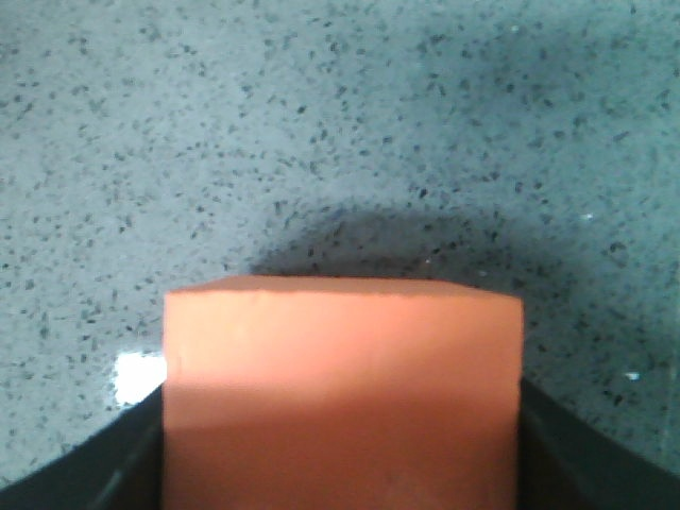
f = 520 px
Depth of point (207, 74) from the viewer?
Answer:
15.5 cm
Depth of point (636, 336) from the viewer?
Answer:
14.3 cm
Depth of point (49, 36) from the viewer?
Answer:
15.9 cm
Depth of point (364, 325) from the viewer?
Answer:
8.5 cm
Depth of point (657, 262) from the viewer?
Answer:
14.3 cm
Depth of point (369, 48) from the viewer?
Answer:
15.1 cm
